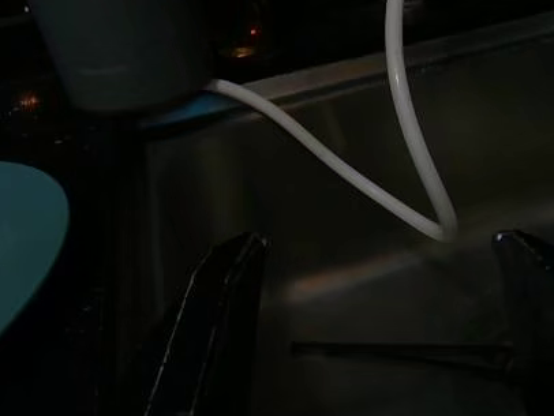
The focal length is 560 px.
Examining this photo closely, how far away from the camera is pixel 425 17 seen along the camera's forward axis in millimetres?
467

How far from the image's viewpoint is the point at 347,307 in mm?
495

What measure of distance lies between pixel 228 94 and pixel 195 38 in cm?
4.8

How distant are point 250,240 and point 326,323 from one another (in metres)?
0.377

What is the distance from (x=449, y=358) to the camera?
44.1 cm

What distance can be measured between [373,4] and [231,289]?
0.479 meters

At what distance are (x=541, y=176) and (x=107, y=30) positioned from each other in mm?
404

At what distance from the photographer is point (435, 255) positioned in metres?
0.520

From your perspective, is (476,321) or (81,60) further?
(476,321)

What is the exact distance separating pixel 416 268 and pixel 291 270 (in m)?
0.119

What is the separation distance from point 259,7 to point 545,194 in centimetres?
32.6

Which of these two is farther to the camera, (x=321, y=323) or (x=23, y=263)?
(x=321, y=323)

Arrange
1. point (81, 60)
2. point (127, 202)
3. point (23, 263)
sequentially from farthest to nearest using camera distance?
point (81, 60) > point (127, 202) > point (23, 263)

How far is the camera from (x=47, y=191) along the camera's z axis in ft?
0.932

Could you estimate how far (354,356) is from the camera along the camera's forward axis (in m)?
0.456

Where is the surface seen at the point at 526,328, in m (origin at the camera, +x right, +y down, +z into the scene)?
(0.043, 0.021, 0.092)

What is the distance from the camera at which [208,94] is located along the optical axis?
1.411 feet

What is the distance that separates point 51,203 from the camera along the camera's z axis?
27.7 cm

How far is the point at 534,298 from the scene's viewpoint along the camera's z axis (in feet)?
0.287

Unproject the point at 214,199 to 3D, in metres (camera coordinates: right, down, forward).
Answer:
(-0.047, -0.006, 0.436)

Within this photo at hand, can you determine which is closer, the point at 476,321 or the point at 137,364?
the point at 137,364

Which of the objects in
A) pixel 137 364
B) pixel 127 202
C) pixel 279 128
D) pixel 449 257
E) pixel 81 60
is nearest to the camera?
pixel 137 364

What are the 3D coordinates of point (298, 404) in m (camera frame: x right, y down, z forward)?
(0.017, 0.151, 0.432)
